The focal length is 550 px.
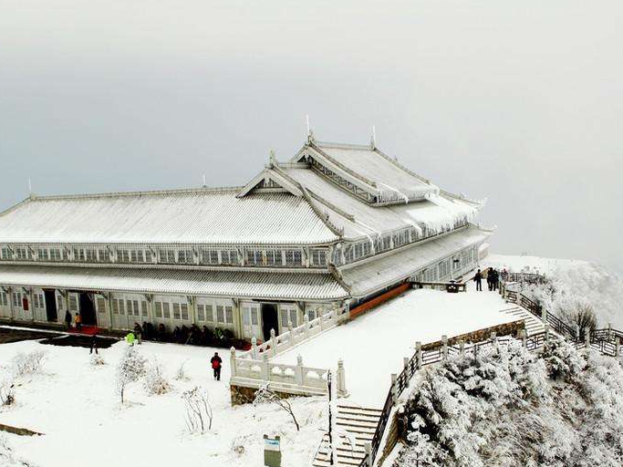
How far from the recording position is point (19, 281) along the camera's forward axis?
4347cm

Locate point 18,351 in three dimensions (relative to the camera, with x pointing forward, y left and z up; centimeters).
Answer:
(3504, 1848, -747)

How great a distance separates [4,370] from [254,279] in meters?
14.8

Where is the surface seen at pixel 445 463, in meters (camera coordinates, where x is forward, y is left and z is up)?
(18.87, -4.64, -7.98)

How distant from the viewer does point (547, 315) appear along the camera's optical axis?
34915mm

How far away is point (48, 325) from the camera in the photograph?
1673 inches

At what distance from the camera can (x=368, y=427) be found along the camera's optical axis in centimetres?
1929

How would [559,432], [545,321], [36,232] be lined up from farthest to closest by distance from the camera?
[36,232] > [545,321] > [559,432]

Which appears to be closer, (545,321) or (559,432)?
(559,432)

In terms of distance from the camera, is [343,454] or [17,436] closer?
[343,454]

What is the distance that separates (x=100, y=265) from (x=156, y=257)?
17.6 feet

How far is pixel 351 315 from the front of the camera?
32771mm

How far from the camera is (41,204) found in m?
51.7

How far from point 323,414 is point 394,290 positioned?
19.3 m

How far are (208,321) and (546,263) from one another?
56778 mm

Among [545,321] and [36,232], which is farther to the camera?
[36,232]

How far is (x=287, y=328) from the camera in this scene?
32429 mm

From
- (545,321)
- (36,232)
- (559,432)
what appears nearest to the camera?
(559,432)

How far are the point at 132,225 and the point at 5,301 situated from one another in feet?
43.2

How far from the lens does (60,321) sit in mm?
42480

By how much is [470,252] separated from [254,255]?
1167 inches

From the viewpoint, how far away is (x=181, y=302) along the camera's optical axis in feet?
120

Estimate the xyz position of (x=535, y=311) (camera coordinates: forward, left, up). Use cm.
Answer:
(3623, -1483, -516)
